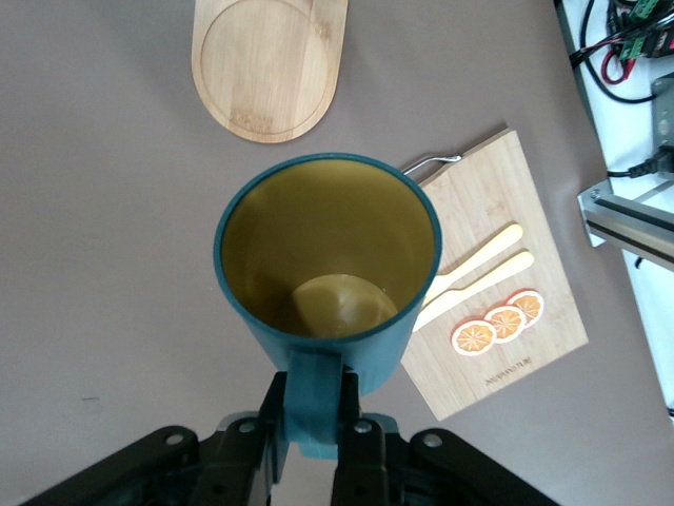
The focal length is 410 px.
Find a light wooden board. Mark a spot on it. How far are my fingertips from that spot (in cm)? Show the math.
Where the fingertips would meet: pixel (314, 412), depth ≈ 16.4 cm
Light wooden board: pixel (265, 55), depth ≈ 38.4 cm
Forward = object depth - fingertip depth = 38.4 - 16.4 = 22.0 cm
Right of the fingertips ≈ -6.0 cm
Down from the fingertips ≈ -25.3 cm
Distance = √(forward² + right² + down²) = √(22.0² + (-6.0)² + (-25.3)²) = 34.1 cm
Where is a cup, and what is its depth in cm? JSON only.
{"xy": [326, 250], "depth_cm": 20.4}
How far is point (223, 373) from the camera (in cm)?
52.1
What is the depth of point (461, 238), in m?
0.478
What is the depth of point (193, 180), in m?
0.426
